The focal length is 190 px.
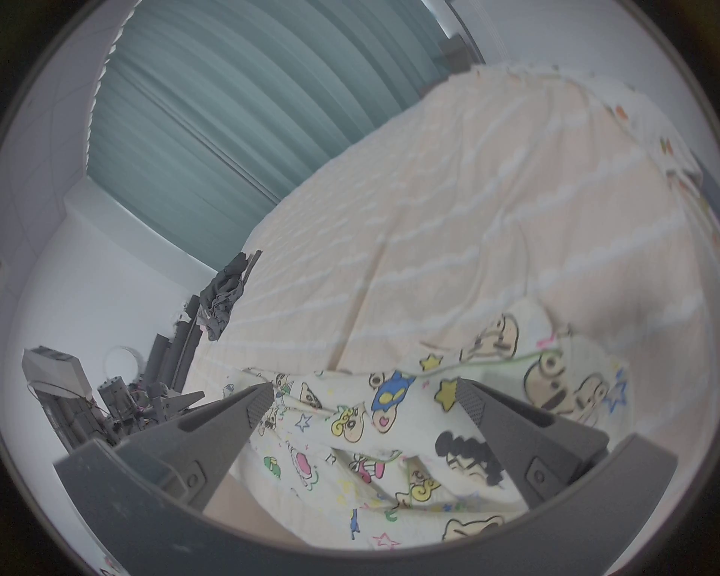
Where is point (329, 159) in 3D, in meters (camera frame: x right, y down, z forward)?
(-0.222, -0.962, 1.288)

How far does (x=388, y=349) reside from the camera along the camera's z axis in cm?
22.0

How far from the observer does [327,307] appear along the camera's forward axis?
1.084 feet

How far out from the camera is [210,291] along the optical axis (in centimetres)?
78.7

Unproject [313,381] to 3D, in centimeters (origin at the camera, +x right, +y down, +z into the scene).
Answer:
(-5.9, 12.0, 23.2)

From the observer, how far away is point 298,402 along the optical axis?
0.237 metres

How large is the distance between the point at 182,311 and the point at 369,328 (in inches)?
110.73

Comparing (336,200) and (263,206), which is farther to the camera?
(263,206)

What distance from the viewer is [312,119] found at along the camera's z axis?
3.413 feet

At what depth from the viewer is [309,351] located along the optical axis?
30.8 centimetres

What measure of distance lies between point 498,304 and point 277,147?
1.663 m

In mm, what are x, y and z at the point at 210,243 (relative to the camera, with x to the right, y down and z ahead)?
(-1810, -546, 1967)

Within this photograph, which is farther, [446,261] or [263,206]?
[263,206]

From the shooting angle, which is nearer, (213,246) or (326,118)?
(326,118)

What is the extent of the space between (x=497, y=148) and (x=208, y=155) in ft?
6.377

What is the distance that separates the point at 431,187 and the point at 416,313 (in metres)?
0.228

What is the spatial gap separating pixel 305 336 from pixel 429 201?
315 mm

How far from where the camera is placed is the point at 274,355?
1.209ft

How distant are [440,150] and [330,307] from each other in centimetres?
37.1

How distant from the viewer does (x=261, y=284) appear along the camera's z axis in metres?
0.635

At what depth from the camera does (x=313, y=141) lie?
3.835 ft

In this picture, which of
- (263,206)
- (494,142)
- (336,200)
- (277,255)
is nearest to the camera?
(494,142)

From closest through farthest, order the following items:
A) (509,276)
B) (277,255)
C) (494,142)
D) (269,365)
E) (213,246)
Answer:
(509,276) → (494,142) → (269,365) → (277,255) → (213,246)
